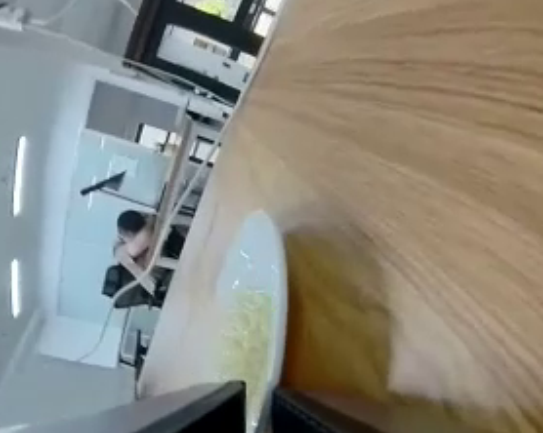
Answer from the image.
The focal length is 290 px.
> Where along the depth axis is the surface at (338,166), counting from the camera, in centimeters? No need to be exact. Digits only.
14
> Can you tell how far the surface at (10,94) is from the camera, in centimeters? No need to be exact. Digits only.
352
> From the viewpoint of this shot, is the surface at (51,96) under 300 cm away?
No.
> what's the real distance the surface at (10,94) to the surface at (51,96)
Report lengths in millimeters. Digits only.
699
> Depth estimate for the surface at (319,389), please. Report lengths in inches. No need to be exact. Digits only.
4
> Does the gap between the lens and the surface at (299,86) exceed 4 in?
Yes.
